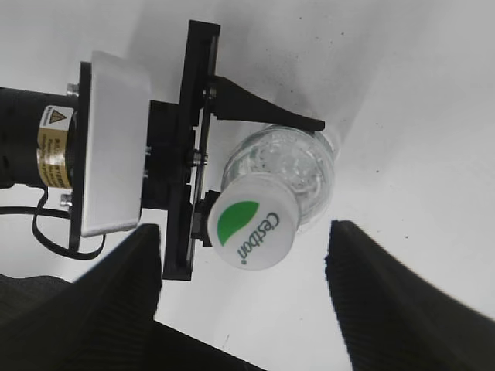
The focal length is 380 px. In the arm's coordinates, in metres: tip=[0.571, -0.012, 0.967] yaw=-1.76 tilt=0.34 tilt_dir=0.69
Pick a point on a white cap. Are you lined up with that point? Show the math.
White cap: at (253, 220)
Spot straight below the gripper: (253, 238)
Gap right in the image ≈ 0.000 m
Gap up in the image ≈ 0.006 m
Image right, in the arm's axes = (cos(yaw), sin(yaw)) = (cos(-1.76), sin(-1.76)) = (-0.188, -0.982)
Image up, in the arm's axes = (-sin(yaw), cos(yaw)) = (0.982, -0.188)
Move = gap right × image right + gap up × image up = 0.000 × (-0.188, -0.982) + 0.006 × (0.982, -0.188) = (0.006, -0.001) m
New position = tip + move = (0.571, -0.012) + (0.006, -0.001) = (0.577, -0.013) m
Length of the move = √(0.006² + (-0.001)²) = 0.006 m
Lined up (within 0.02 m)? 0.006 < 0.02, so yes
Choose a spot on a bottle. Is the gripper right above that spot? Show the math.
Bottle: at (277, 181)
Spot straight below the gripper: (253, 238)
Gap right in the image ≈ 0.006 m
Gap up in the image ≈ 0.017 m
Image right, in the arm's axes = (cos(yaw), sin(yaw)) = (cos(-1.76), sin(-1.76)) = (-0.188, -0.982)
Image up, in the arm's axes = (-sin(yaw), cos(yaw)) = (0.982, -0.188)
Move = gap right × image right + gap up × image up = 0.006 × (-0.188, -0.982) + 0.017 × (0.982, -0.188) = (0.016, -0.009) m
New position = tip + move = (0.571, -0.012) + (0.016, -0.009) = (0.587, -0.021) m
Length of the move = √(0.016² + (-0.009)²) = 0.018 m
Lined up (within 0.02 m)? 0.018 < 0.02, so yes
